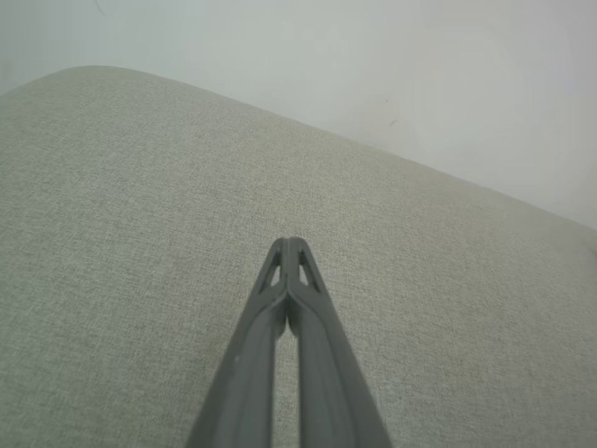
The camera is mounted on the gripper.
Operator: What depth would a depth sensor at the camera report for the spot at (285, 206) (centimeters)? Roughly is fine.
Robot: Close to 25 cm.
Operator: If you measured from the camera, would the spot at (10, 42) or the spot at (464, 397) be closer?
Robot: The spot at (464, 397), I think.
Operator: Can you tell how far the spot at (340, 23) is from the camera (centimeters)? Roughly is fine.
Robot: The camera is 50 cm from the spot at (340, 23).
